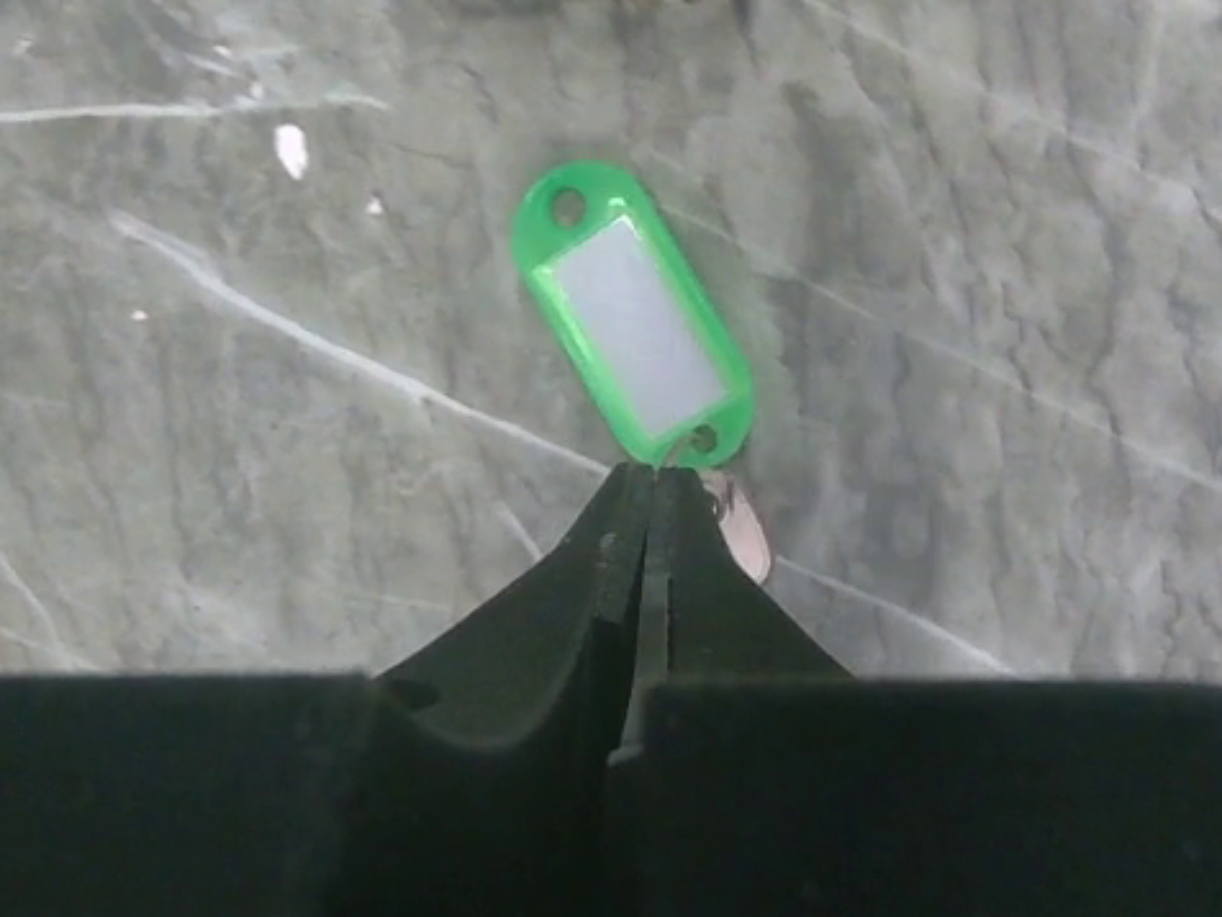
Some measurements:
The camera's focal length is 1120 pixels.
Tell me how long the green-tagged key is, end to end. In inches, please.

1.9 in or so.

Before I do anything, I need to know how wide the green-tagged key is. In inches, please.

Approximately 0.9 in.

